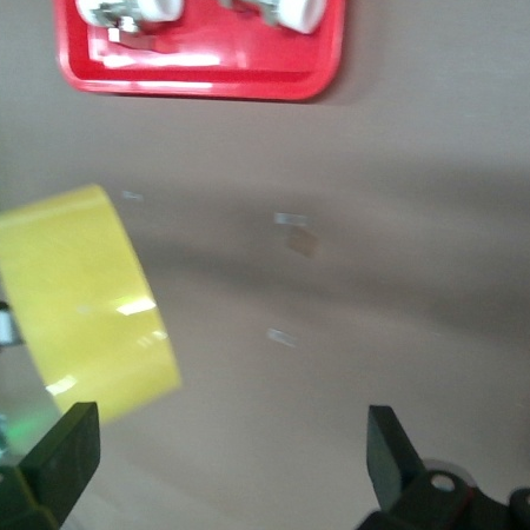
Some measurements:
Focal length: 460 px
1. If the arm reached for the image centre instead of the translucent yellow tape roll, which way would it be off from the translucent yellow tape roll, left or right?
Right.
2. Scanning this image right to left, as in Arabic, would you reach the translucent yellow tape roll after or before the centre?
After.
